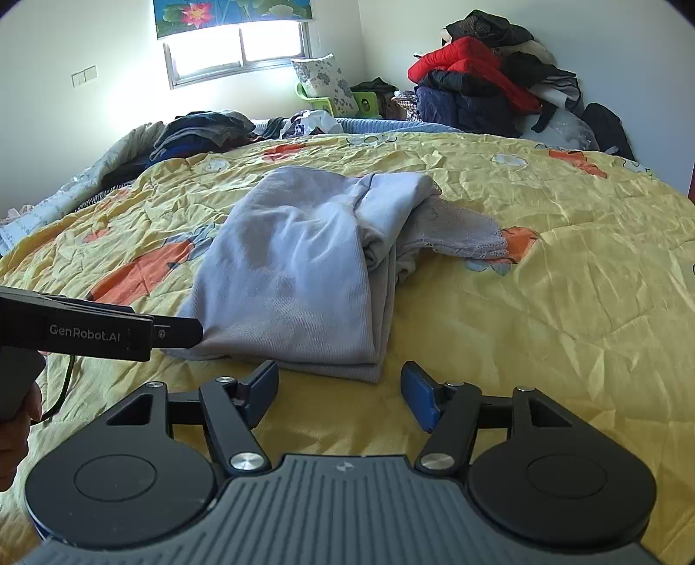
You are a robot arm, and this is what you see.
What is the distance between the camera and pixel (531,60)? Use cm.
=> 112.2 cm.
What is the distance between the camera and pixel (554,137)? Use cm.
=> 116.5 cm.
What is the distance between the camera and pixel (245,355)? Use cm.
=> 17.9 cm.
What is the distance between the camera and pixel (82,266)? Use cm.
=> 33.7 cm.
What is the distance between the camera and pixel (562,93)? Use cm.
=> 110.1 cm.
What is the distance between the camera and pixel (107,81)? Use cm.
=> 132.0 cm.
